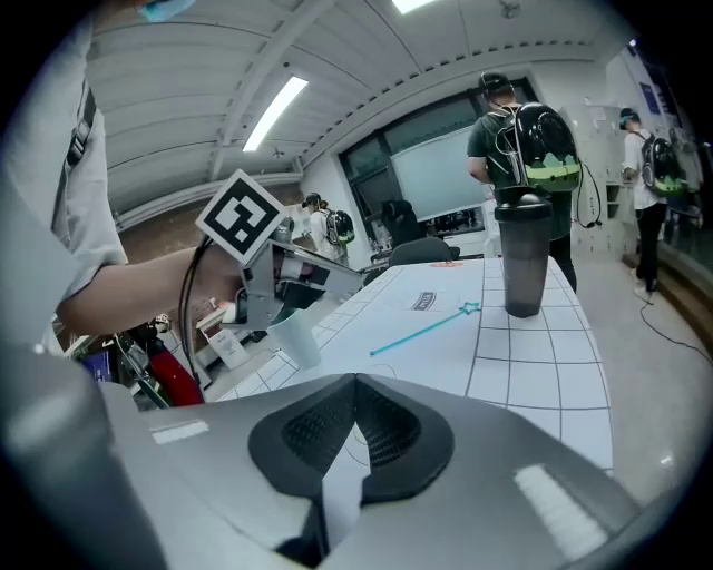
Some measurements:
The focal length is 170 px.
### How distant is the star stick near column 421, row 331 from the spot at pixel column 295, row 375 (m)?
0.28 m.

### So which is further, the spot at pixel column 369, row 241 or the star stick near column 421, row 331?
The spot at pixel column 369, row 241.

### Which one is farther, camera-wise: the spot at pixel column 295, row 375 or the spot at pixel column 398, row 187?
The spot at pixel column 398, row 187.

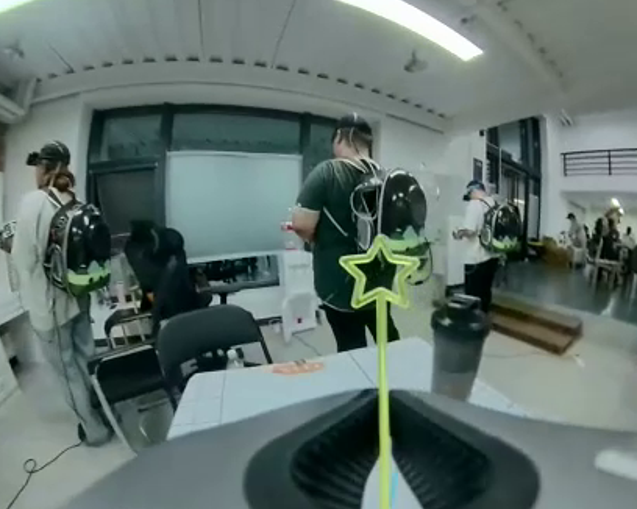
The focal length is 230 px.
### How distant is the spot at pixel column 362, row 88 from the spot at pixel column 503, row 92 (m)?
1.75 m.

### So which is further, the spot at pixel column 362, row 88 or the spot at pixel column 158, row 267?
The spot at pixel column 362, row 88.

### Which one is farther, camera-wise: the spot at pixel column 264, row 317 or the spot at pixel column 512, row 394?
The spot at pixel column 264, row 317.

